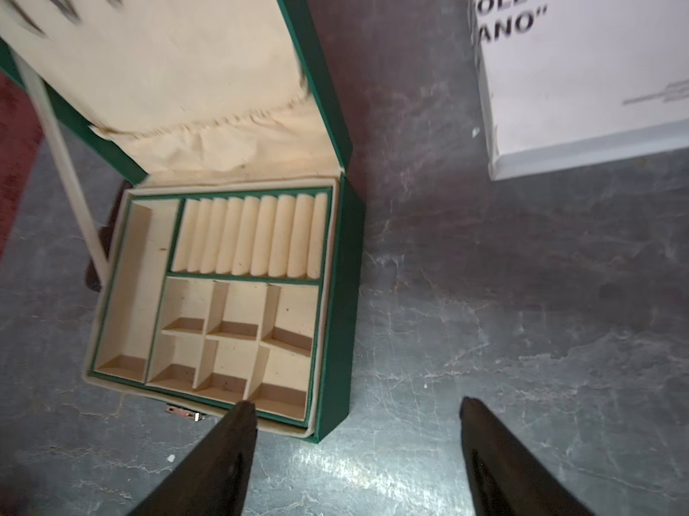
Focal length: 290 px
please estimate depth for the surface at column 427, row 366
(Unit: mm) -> 225
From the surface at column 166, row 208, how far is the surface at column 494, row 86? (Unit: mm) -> 303
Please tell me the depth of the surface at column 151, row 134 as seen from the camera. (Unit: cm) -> 25.4
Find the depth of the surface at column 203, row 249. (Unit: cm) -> 25.2
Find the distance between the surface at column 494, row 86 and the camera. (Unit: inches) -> 8.1
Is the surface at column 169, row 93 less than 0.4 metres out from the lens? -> Yes.
